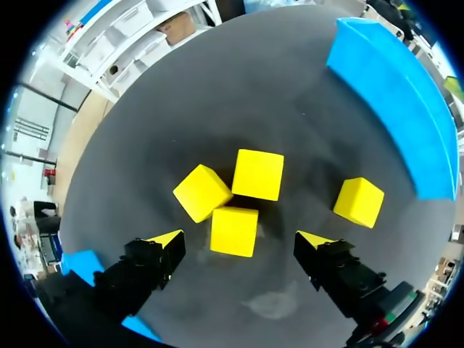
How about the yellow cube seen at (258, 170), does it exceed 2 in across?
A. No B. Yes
A.
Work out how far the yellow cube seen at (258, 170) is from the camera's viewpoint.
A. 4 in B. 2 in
A.
